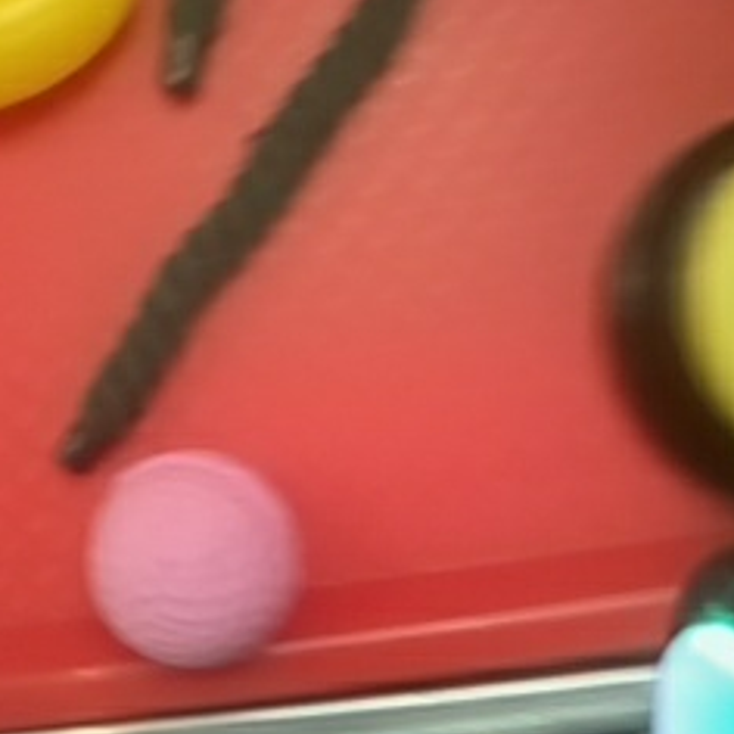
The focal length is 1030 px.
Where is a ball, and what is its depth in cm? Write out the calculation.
Location: (194, 558)
Endpoints: (195, 452), (195, 670)
Span in pixels = 670 - 452 = 218 px
Physical span ≈ 4.1 cm
Depth = focal length * physical span / span in pixels = 1030 * 4.1 / 218 = 19.4 cm
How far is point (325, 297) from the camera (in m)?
0.228
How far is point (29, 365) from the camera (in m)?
0.227
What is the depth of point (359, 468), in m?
0.224
